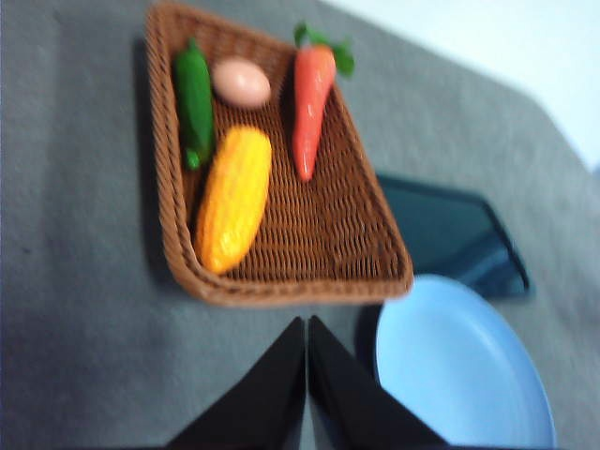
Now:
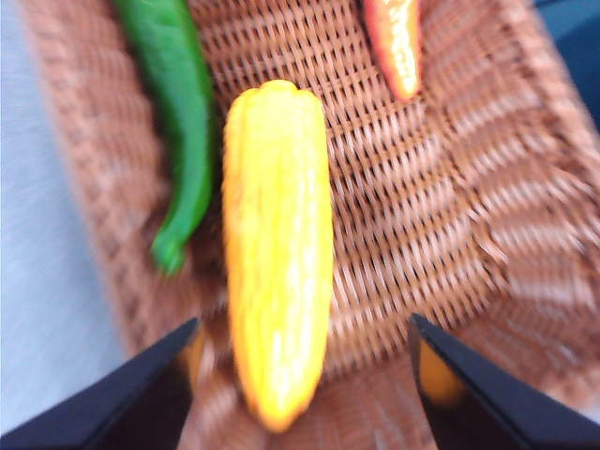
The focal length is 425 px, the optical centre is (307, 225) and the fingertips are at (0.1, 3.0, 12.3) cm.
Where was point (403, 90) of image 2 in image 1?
[304, 173]
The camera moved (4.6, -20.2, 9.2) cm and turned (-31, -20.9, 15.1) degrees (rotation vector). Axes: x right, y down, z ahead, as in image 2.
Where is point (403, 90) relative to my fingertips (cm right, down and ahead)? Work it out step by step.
Same point in image 1: (304, 173)
Lens distortion: small
Corrected for the turn = (304, 173) rotated by (31, 20.9, -15.1) degrees = (432, -143)
Disparity in y = -143 - 90 = -233 px
Pixels from centre = -143 - 225 = -368 px
Depth = (focal length · move down - pixels from centre · move ahead) / disparity = (425 · (-20.2) - (-368) · 9.2) / (-233) = (-8585 - (-3385.6)) / (-233) = -5199.4 / (-233) = 22.3 cm
Right of the camera = (x - centre x) · depth / focal length = (403 - 307) · 22.3 / 425 = 5.0 cm
Down from the camera = (y - centre y) · depth / focal length = (90 - 225) · 22.3 / 425 = -7.1 cm
From the fingertips = (right, down, depth) - fingertips = (5.0, -7.1, 22.3) - (0.1, 3.0, 12.3) = (4.9, -10.1, 10.0) cm
If I closed now, would that point be between the fingertips? no
